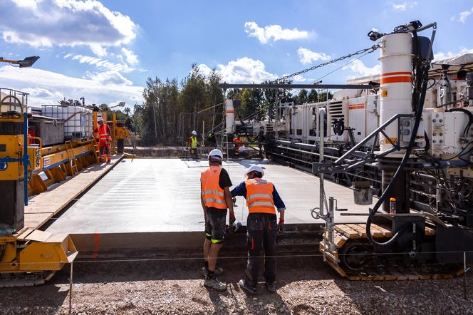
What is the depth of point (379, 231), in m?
5.727
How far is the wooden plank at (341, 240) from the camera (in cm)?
558.2
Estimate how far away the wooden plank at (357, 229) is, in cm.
591.8
